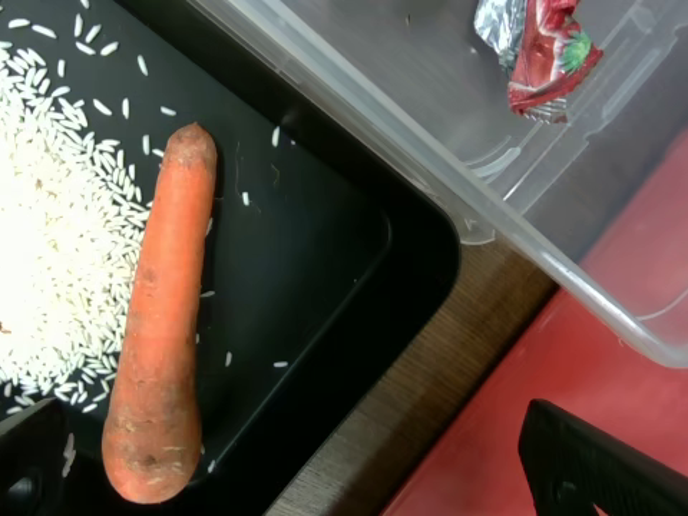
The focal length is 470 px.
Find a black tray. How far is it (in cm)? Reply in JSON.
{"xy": [331, 265], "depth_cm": 19.9}
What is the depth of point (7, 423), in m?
0.079
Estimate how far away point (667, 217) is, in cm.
22.0
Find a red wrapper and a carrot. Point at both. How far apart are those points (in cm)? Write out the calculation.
Red wrapper: at (561, 55), depth: about 16.0 cm
Carrot: at (152, 432), depth: about 17.0 cm
Gap in the image plane: about 19.8 cm
Depth gap = 17.0 - 16.0 = 1.0 cm
Distance = sqrt(gap in the image plane^2 + depth gap^2) = sqrt(19.8^2 + 1.0^2) = 19.8 cm
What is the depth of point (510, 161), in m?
0.196
